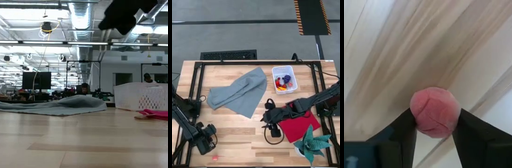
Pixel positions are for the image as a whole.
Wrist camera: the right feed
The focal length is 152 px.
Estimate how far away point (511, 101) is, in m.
0.108
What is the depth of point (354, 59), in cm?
9.8
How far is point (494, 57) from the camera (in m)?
0.098
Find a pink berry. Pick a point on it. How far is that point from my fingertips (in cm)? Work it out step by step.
Where the fingertips would meet: at (432, 112), depth ≈ 11.0 cm
Pink berry: at (434, 112), depth ≈ 8.4 cm
Ahead = object depth − fingertip depth = 8.4 − 11.0 = -2.6 cm
Right of the fingertips ≈ -0.1 cm
Down from the fingertips ≈ -0.4 cm
Total distance = √(ahead² + right² + down²) = √((-2.6)² + (-0.1)² + (-0.4)²) = 2.6 cm
